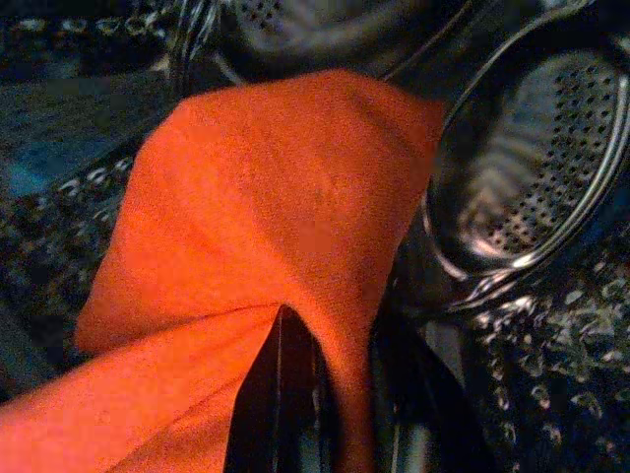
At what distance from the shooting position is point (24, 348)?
19.0 cm

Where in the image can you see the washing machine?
(532, 176)

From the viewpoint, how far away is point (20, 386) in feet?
0.599

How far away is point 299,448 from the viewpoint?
0.067 meters
